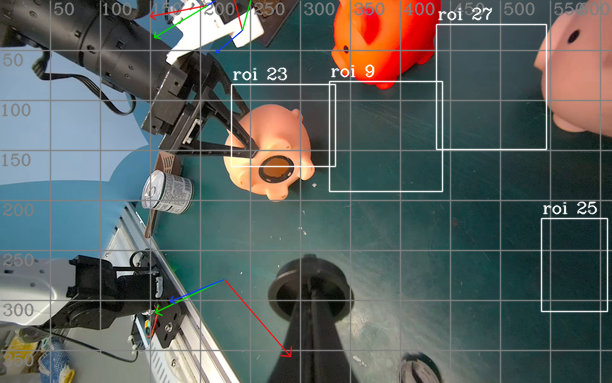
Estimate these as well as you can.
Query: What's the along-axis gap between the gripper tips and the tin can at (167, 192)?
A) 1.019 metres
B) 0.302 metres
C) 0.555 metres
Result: B
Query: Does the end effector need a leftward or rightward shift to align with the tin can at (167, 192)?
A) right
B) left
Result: B
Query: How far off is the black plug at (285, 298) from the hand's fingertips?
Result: 0.011 metres
